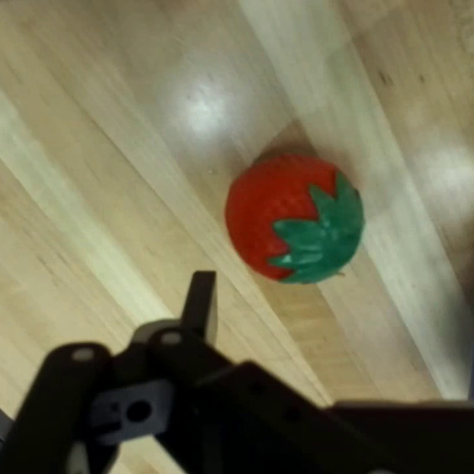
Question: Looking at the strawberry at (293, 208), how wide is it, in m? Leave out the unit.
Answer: 0.046

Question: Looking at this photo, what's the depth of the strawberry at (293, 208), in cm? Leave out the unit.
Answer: 15.1

